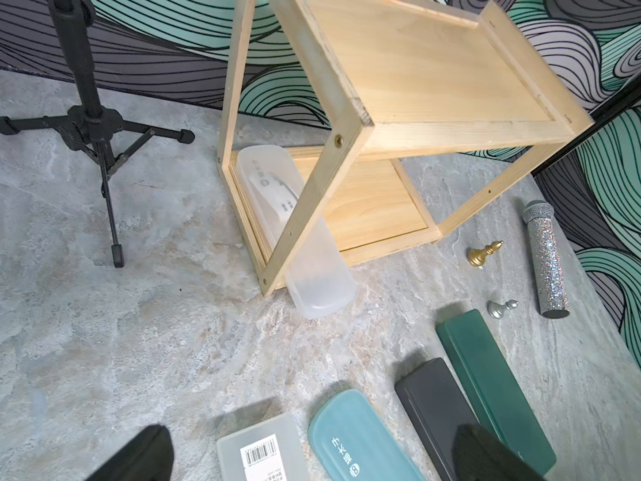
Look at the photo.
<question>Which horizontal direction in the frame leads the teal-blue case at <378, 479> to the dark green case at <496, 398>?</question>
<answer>Right</answer>
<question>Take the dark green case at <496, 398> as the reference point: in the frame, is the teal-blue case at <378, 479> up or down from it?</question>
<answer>Down</answer>
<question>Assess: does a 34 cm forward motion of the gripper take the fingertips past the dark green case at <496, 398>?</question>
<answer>Yes</answer>
